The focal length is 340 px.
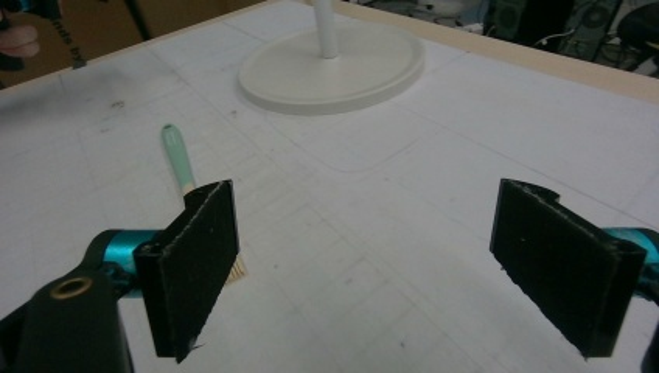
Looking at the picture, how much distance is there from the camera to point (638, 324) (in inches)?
6.01

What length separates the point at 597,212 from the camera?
19.8cm

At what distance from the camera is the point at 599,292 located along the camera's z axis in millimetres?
63

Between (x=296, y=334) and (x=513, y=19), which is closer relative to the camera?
(x=296, y=334)

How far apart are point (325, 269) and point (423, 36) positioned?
344 mm

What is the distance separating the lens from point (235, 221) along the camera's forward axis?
101 mm

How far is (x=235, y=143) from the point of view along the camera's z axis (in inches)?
11.67

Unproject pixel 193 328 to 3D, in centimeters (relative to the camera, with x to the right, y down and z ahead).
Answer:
(-3.0, 3.1, 7.4)

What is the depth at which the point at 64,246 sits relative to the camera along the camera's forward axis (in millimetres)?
233

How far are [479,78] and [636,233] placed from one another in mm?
288

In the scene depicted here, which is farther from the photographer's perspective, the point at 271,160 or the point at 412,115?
the point at 412,115

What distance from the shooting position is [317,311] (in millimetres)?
176

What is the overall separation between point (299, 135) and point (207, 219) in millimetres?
217

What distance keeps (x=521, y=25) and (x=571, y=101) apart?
4.546 ft

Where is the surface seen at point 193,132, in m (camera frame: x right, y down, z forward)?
(-0.128, -0.050, 0.318)

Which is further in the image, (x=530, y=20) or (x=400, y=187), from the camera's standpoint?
(x=530, y=20)

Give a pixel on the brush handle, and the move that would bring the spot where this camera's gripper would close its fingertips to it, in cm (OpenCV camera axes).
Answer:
[177, 159], offset (-13.8, -2.9, 17.6)

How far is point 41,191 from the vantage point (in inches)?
11.07
